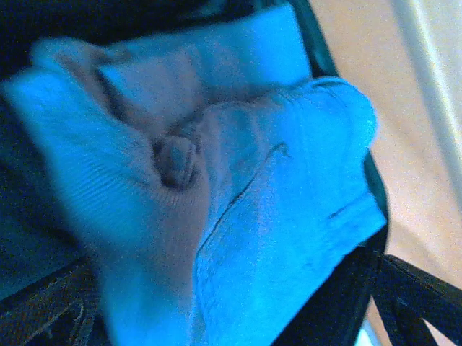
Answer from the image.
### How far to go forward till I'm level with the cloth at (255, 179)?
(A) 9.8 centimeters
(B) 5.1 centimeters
(A)

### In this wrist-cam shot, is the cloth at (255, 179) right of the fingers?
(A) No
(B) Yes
(B)

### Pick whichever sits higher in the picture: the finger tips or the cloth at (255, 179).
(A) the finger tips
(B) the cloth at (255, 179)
(B)

